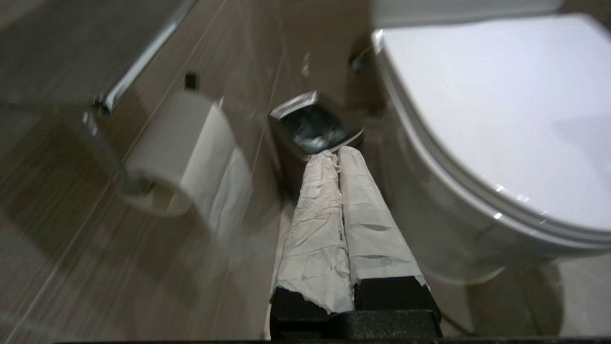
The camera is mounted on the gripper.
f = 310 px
Q: Find the distance between point (x=414, y=33) and the camera.
A: About 625 mm.
Q: Report the depth value at point (x=151, y=262).
A: About 337 mm.
Q: Depth reading at point (x=571, y=243)?
A: About 343 mm.
Q: How much farther into the scene does point (x=482, y=329) lie than point (x=548, y=72)?
A: About 125 mm.
Q: How distant is point (x=58, y=283) from point (x=548, y=72)?
A: About 686 mm.
